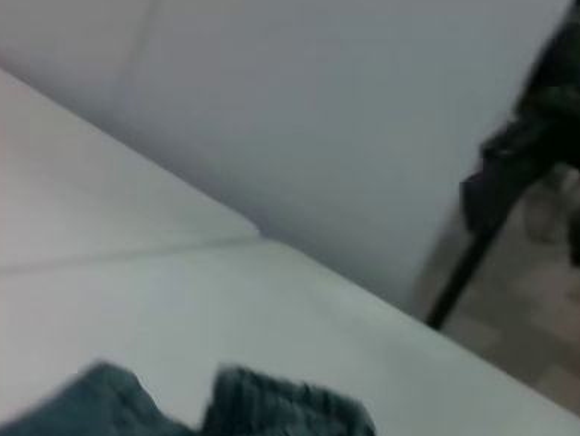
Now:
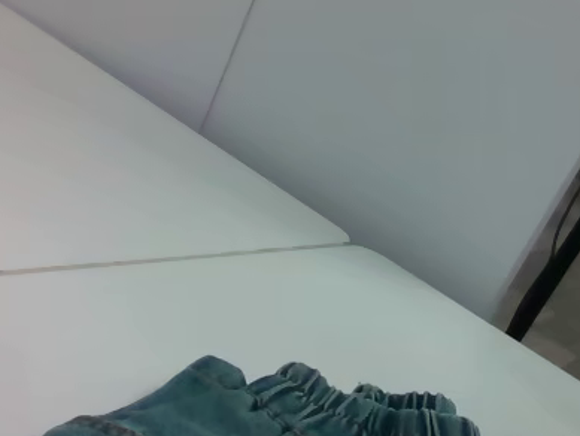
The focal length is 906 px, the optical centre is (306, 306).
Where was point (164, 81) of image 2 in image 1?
[65, 78]
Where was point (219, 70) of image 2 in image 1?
[121, 66]
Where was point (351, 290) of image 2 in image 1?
[258, 284]
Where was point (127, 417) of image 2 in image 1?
[13, 428]
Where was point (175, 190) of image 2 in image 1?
[75, 190]
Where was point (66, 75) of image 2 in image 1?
out of view
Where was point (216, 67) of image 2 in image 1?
[118, 63]
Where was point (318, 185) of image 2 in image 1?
[226, 180]
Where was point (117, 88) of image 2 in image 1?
[15, 87]
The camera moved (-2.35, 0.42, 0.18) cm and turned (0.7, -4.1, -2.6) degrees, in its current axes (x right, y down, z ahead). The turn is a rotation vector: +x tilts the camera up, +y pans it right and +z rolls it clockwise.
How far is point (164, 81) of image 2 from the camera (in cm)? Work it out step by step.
Same point in image 1: (65, 78)
Lens distortion: small
Corrected for the turn = (65, 78) rotated by (-0.7, 4.1, 2.6) degrees = (144, 84)
Parallax in x = 144 − 164 = -20 px
Pixels from centre = 144 − 306 = -162 px
Depth = (focal length × move right − pixels from centre × move ahead) / parallax = (906 × (-2.35) − (-162) × 0.18) / (-20) = (-2129.1 − (-29.16)) / (-20) = -2099.94 / (-20) = 105.0 cm
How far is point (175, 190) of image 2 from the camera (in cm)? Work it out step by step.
Same point in image 1: (75, 190)
Lens distortion: small
Corrected for the turn = (75, 190) rotated by (-0.7, 4.1, 2.6) degrees = (148, 194)
Parallax in x = 148 − 175 = -27 px
Pixels from centre = 148 − 306 = -158 px
Depth = (focal length × move right − pixels from centre × move ahead) / parallax = (906 × (-2.35) − (-158) × 0.18) / (-27) = (-2129.1 − (-28.44)) / (-27) = -2100.66 / (-27) = 77.8 cm
